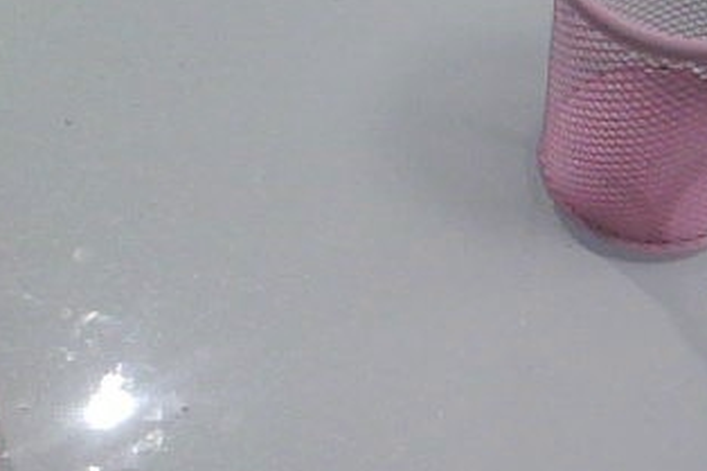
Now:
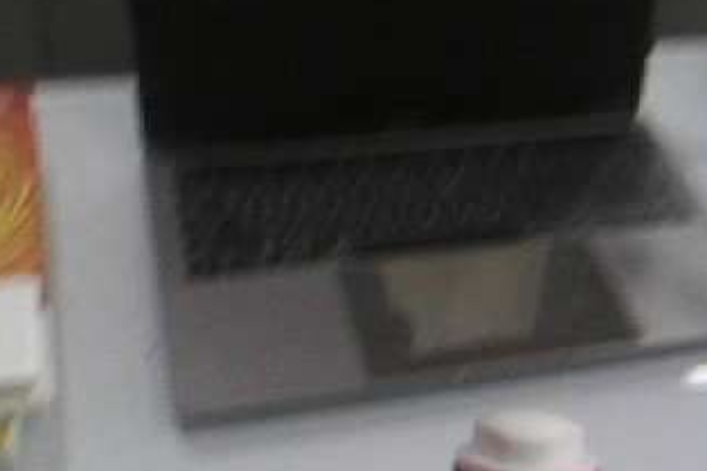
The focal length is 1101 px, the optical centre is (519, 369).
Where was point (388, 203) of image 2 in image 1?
out of view
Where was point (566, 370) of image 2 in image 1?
out of view
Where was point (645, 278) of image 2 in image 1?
out of view
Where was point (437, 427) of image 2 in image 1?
out of view
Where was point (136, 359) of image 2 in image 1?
out of view
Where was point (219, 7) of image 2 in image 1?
out of view
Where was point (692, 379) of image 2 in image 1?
out of view
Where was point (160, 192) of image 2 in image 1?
out of view
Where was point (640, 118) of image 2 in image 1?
out of view
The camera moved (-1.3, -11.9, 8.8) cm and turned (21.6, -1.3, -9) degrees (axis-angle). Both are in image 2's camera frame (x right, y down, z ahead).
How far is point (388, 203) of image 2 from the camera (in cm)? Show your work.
In image 1: out of view, so can't triangulate
Estimated depth ≈ 58.9 cm
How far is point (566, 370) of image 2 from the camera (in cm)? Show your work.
In image 1: out of view, so can't triangulate
Estimated depth ≈ 52.1 cm
